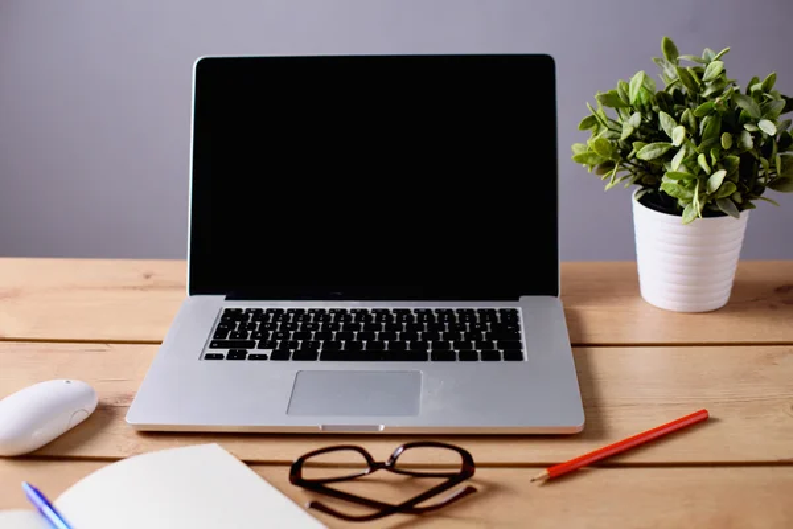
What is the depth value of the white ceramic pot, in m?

1.23

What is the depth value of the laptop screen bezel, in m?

1.27

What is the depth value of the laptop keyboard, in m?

1.20

